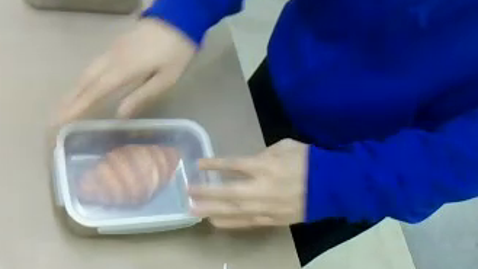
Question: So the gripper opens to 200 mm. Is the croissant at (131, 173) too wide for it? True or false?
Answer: false

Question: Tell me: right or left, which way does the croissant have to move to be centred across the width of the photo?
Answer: right

